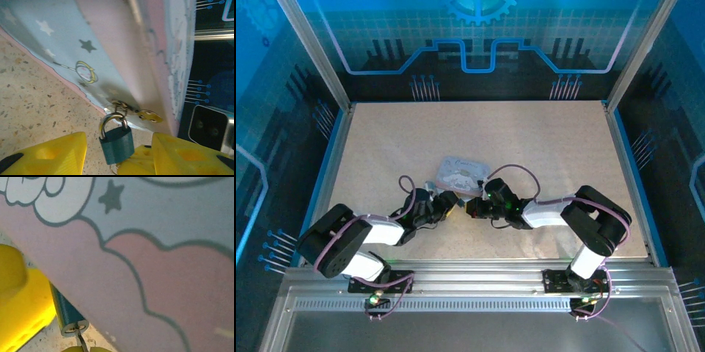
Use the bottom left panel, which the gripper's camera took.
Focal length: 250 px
From the camera, how far is point (4, 255)?
(1) 14.4 cm
(2) 8.2 cm
(3) 25.3 cm
2
Can you tell if point (66, 289) is more than 9 cm away from the camera?
(1) Yes
(2) No
2
What's the additional depth of point (27, 349) compared with point (174, 194)?
(1) 13.3 cm
(2) 20.7 cm
1
Of point (183, 244) and point (3, 290), which has the smaller depth?
(1) point (3, 290)
(2) point (183, 244)
2
How far away from the viewer does point (5, 269) sit?
(1) 5.4 cm
(2) 8.0 cm
2
how far between point (3, 290) and point (4, 255)
1.3 cm
